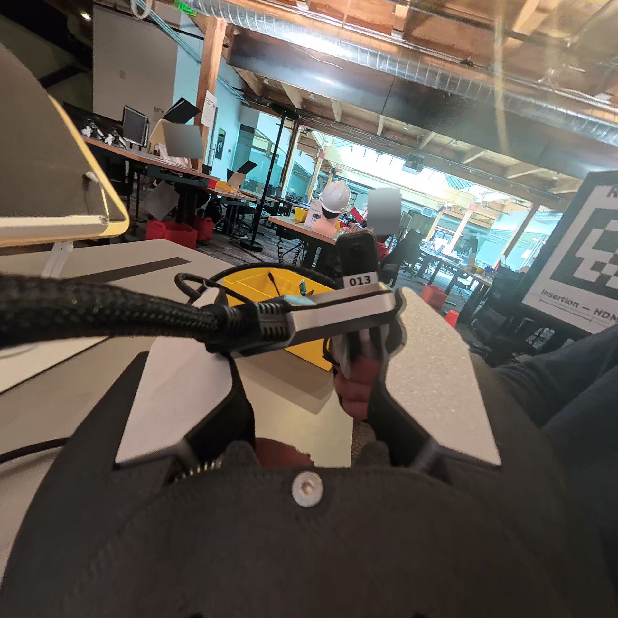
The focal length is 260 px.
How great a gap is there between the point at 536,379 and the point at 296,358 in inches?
14.92

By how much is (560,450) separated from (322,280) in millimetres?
567

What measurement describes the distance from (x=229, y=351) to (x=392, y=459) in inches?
2.25

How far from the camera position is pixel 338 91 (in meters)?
3.738

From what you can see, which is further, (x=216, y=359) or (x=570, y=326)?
(x=570, y=326)

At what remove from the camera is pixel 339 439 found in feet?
1.235

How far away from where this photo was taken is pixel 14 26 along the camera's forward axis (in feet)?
15.454

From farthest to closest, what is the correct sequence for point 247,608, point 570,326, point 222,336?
point 570,326
point 222,336
point 247,608

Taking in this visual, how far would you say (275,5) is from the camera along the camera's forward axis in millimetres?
3094

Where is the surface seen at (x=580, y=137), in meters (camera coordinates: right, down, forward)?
(3.462, -2.187, 3.302)

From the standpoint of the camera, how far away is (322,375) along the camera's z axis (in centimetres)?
50.3

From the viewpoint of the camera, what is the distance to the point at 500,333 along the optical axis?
220.4 cm

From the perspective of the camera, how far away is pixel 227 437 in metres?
0.071

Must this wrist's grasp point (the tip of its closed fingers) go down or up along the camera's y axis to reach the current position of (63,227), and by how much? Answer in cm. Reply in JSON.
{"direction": "up", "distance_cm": 8.8}

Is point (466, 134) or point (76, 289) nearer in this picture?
point (76, 289)

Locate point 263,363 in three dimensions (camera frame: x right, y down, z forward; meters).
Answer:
(-0.084, 0.101, 0.479)

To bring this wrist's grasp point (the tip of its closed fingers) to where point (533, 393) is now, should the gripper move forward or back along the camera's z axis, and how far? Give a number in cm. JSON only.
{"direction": "forward", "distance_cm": 20.2}

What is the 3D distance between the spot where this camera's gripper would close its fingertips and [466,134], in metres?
4.728

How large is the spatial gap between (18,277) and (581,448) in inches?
15.33

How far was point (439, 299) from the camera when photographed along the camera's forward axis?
4461 millimetres

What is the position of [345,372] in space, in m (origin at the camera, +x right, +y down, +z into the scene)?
(0.029, 0.050, 0.206)

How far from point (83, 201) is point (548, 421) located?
68.0 centimetres

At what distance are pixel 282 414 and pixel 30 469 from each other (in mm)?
261

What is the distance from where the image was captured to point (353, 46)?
305.5 cm

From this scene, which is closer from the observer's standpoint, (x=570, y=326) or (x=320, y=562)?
(x=320, y=562)

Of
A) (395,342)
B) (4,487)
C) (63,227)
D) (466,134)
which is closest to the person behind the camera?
(395,342)

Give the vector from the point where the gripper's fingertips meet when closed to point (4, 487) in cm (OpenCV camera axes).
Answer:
(-25.8, 16.2, 7.6)
